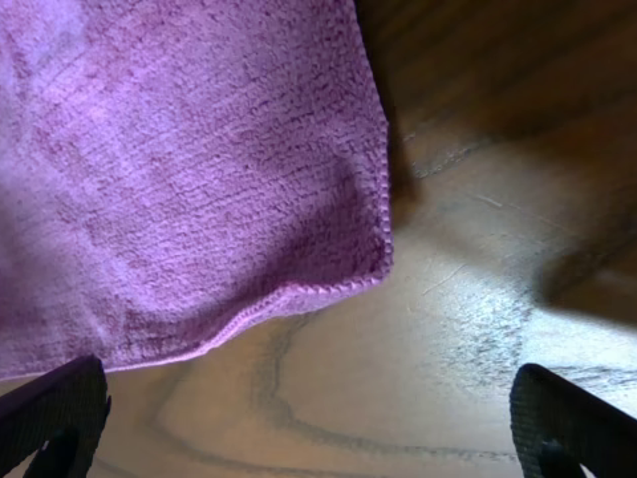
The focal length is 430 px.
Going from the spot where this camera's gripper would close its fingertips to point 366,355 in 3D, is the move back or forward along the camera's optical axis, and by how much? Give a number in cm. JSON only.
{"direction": "forward", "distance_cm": 4.9}

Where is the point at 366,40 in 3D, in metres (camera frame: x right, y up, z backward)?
(0.012, 0.051, -0.110)

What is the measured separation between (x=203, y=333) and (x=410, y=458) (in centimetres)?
9.0

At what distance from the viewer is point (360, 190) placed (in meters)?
0.122

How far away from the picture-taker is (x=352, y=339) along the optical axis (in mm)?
145

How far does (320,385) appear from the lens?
160 mm

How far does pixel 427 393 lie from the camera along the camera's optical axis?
0.449 ft

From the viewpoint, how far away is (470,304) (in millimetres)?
120

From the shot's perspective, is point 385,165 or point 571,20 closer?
point 571,20

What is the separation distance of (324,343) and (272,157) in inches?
2.61

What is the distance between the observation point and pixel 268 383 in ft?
0.570

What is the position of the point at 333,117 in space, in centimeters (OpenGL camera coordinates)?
(0.4, 3.4, -12.0)

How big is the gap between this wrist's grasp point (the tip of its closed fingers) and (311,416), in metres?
0.081

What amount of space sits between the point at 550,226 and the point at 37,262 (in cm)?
24.7

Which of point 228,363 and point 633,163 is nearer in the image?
point 633,163

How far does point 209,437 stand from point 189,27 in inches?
7.16

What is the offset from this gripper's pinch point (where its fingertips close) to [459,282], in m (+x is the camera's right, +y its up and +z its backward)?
(0.042, 0.023, -0.024)

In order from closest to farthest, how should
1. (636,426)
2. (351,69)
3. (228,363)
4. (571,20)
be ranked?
(636,426)
(571,20)
(351,69)
(228,363)

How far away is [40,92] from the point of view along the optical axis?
6.99 inches

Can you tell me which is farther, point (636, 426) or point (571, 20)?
point (571, 20)

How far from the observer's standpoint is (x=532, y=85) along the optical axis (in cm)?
9.6

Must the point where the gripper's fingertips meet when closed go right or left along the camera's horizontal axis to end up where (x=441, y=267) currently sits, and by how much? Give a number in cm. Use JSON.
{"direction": "right", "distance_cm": 3.7}

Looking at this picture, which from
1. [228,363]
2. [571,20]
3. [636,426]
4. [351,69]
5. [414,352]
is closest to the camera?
[636,426]

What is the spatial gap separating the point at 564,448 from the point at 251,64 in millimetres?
121

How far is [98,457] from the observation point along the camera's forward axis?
28.9 cm

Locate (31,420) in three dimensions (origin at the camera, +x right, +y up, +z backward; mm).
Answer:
(-48, -31, -71)

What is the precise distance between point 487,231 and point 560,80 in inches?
1.49
